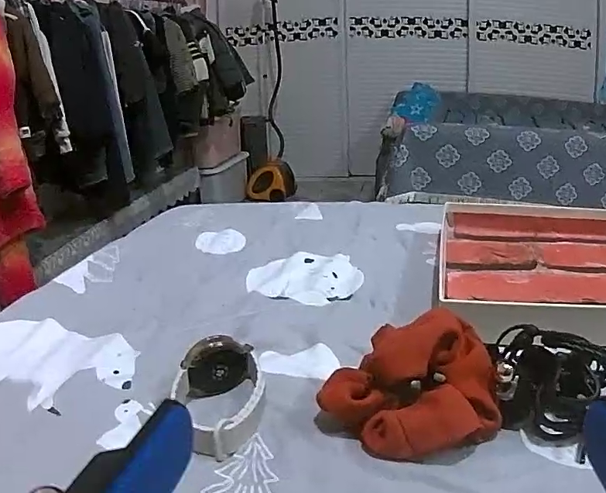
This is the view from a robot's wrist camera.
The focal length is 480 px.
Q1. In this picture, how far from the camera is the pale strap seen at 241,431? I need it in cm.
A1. 24.5cm

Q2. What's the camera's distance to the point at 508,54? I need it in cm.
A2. 308.3cm

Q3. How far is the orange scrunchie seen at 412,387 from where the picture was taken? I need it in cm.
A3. 23.4cm

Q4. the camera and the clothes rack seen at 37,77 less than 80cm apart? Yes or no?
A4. no

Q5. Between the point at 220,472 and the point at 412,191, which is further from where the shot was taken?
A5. the point at 412,191

